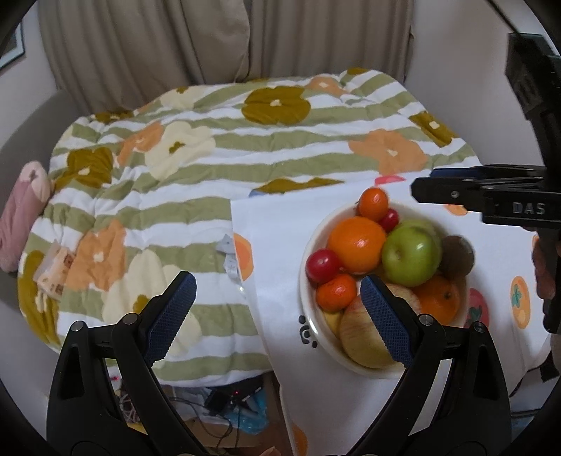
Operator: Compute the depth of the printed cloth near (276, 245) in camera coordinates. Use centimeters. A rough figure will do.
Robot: 24 cm, roughly.
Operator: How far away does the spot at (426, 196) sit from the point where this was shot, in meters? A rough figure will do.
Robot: 0.14 m or so.
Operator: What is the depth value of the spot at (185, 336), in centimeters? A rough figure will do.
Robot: Close to 37 cm.
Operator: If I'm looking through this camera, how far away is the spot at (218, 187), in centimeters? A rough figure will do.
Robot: About 56 cm.
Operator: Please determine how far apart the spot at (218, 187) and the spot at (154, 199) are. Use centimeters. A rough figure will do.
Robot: Close to 20 cm.
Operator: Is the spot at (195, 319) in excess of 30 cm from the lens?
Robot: Yes
